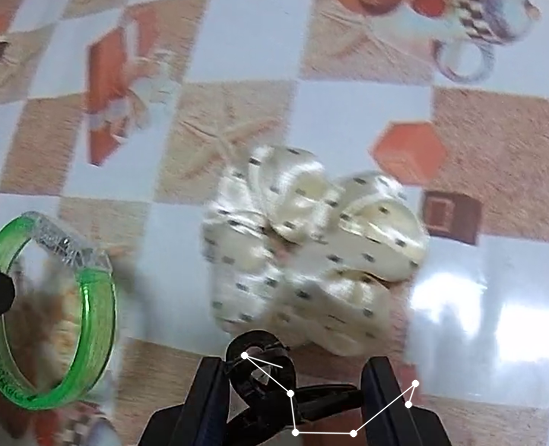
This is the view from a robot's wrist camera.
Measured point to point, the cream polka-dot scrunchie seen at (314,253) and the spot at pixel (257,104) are 11.2 cm apart.
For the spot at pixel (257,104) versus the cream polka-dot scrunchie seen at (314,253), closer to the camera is the cream polka-dot scrunchie seen at (314,253).
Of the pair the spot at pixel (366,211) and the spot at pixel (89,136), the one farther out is the spot at pixel (89,136).
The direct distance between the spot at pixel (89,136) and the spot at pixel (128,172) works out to 4.3 cm.
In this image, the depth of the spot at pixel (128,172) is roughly 23.9 cm.
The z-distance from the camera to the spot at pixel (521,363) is 16.0 cm.
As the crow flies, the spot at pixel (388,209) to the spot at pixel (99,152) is 16.8 cm.
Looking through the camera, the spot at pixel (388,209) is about 16.2 cm away.
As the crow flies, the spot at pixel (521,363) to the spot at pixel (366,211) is 8.7 cm.
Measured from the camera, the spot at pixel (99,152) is 25.0 cm away.
